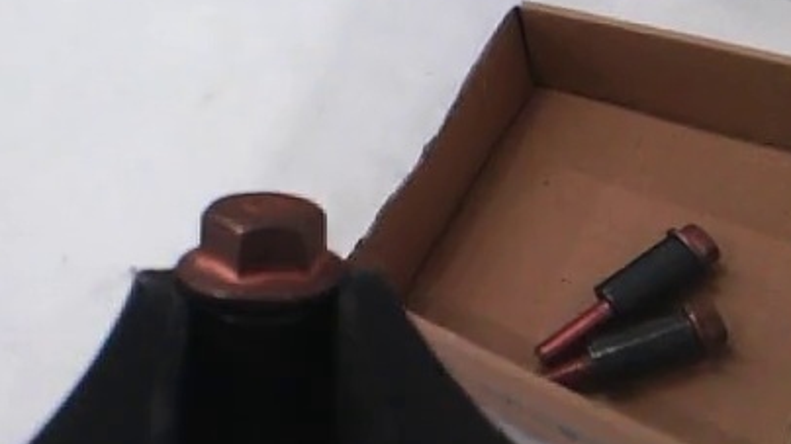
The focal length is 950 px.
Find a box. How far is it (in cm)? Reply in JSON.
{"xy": [463, 227], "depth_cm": 40.0}
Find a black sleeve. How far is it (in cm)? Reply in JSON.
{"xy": [255, 411], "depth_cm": 10.3}
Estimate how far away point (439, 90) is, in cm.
45.7
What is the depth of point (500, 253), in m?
0.39
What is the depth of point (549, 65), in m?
0.41
